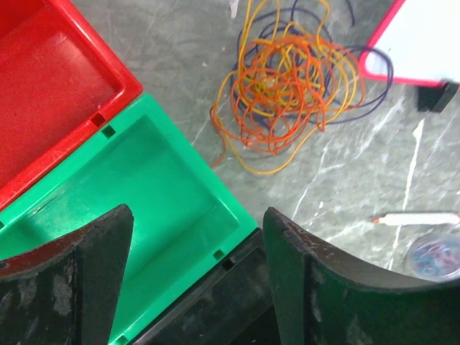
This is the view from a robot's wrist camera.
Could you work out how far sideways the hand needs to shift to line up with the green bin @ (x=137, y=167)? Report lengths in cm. left: 5.9 centimeters
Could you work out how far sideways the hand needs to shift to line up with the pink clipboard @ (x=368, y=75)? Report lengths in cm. right: 15.0 centimeters
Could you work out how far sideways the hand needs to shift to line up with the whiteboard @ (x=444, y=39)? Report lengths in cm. right: 19.9 centimeters
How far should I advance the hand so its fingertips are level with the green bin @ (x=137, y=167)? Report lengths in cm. around 9.9 centimeters
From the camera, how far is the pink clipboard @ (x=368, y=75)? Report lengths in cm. around 28.3 centimeters
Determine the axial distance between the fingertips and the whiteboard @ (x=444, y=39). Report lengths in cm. around 16.9 centimeters
